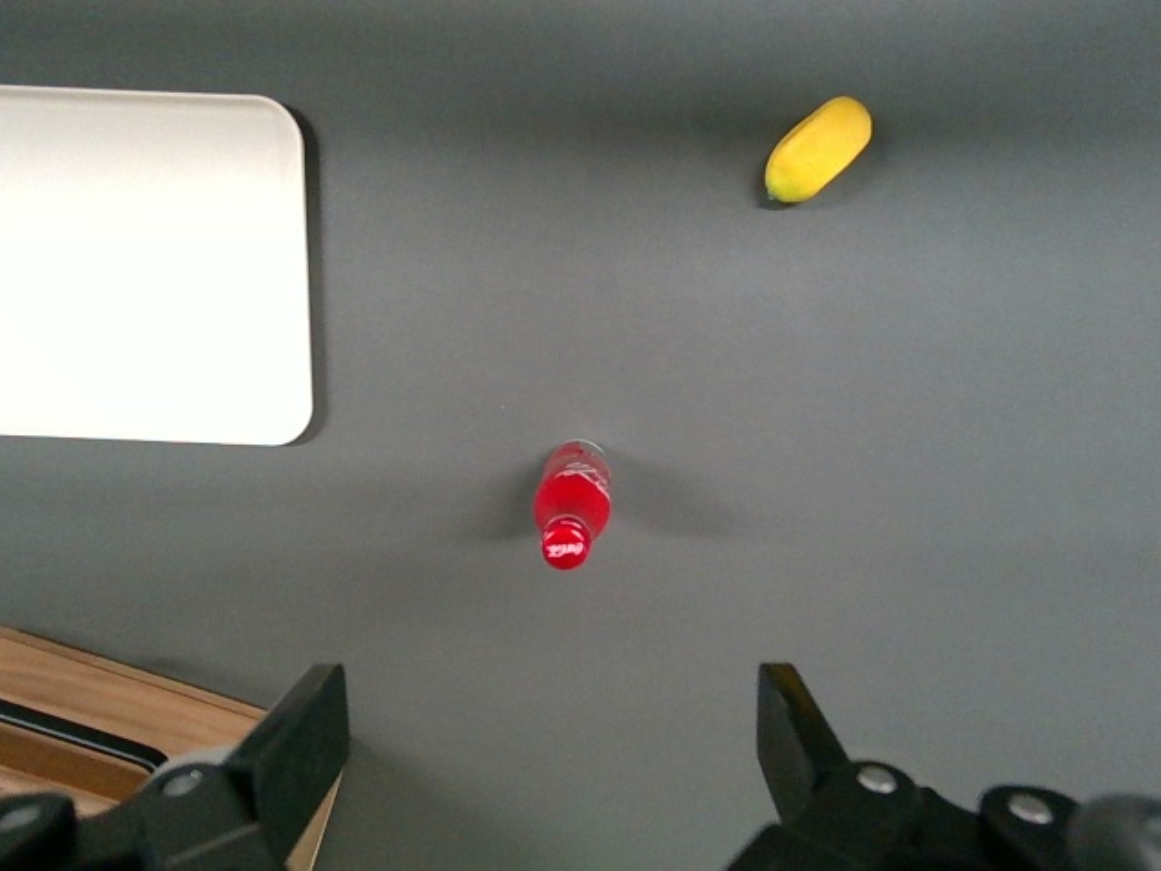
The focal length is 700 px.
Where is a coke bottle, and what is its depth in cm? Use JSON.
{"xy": [570, 508], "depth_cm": 42.9}
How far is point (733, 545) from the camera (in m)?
0.589
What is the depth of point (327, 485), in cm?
58.1
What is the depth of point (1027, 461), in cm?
57.6
